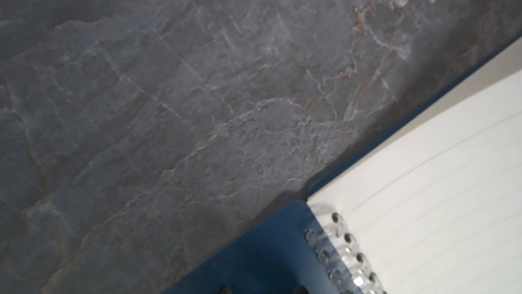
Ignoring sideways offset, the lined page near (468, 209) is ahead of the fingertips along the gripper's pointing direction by 0.02 meters.
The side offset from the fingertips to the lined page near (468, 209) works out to 0.09 meters to the right.
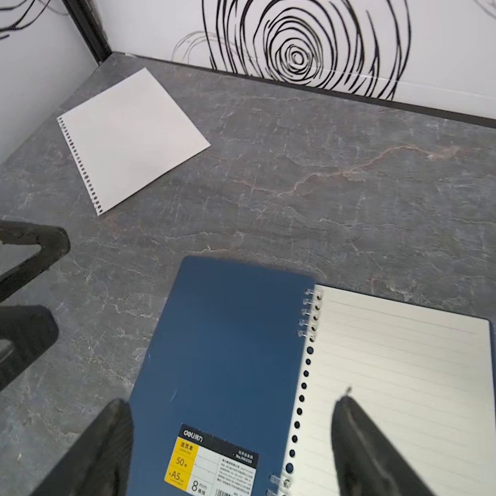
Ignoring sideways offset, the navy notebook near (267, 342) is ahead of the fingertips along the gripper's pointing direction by 0.17 meters.
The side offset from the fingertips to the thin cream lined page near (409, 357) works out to 0.15 meters to the right.
